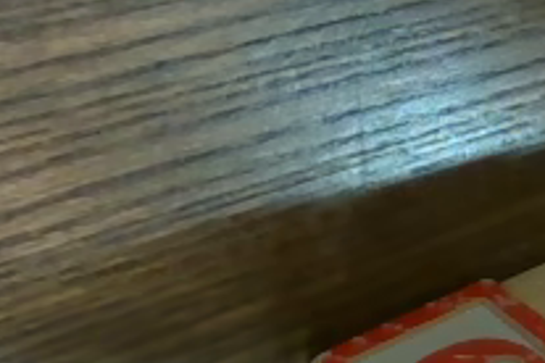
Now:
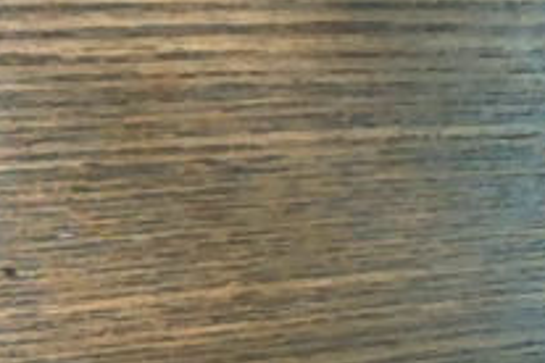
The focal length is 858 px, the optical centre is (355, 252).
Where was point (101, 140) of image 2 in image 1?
out of view
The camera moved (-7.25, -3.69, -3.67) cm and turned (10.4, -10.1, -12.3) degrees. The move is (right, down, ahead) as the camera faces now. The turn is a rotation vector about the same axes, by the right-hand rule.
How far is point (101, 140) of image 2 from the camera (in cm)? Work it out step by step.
In image 1: out of view, so can't triangulate
Depth by eye ≈ 7.2 cm
